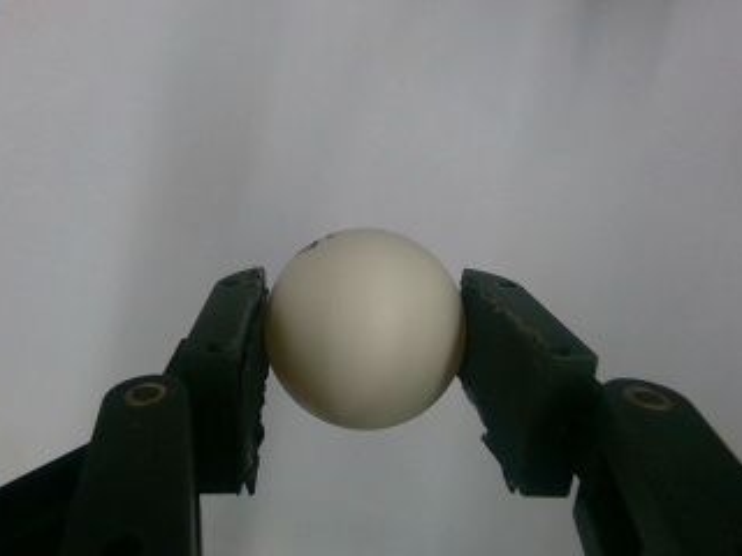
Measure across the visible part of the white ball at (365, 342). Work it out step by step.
Actual size ≈ 3.4 cm
Edge pixels: (365, 230), (365, 429)
Apparent size = 429 − 230 = 199 px
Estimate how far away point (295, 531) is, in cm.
28.1
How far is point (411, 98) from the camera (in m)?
0.29
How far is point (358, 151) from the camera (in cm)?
29.0
